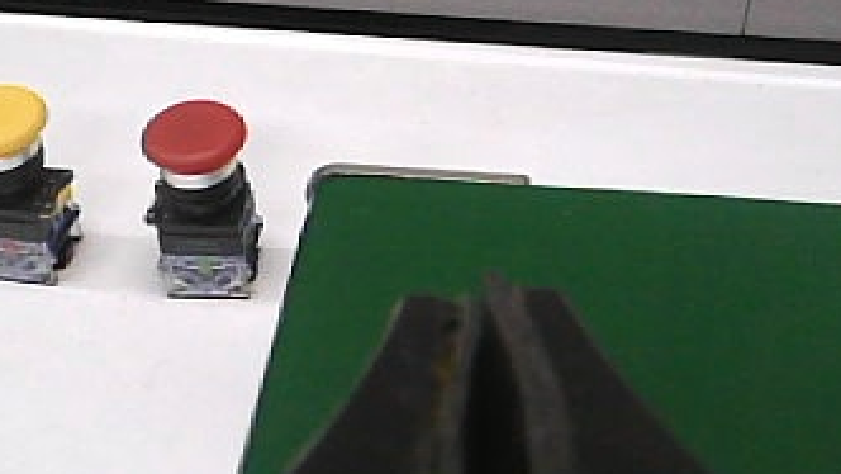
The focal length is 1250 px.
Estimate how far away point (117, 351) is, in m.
0.477
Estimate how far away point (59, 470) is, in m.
0.434
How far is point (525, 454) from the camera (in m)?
0.087
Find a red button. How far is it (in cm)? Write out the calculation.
Pixel: (193, 138)
Opposite edges: (143, 136), (244, 136)
Size in pixels = 244 - 143 = 101 px
Real size ≈ 3.7 cm
Distance from the camera = focal length * real size / size in pixels = 1250 * 3.7 / 101 = 45.8 cm
